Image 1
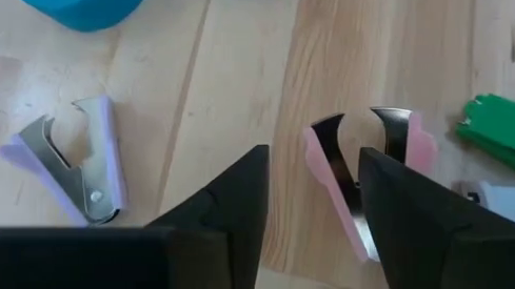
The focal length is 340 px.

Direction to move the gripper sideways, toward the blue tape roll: left.
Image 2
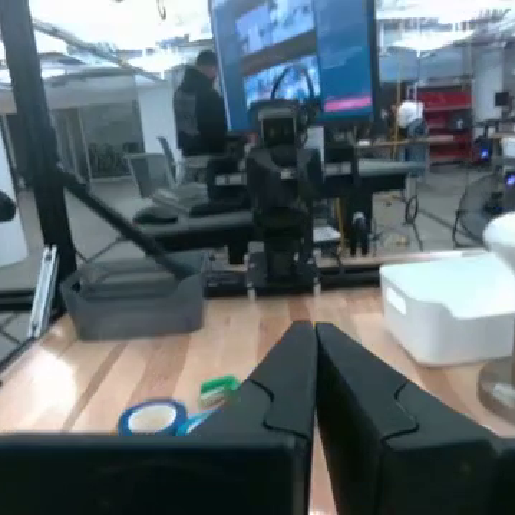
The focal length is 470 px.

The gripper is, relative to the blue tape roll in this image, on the right.
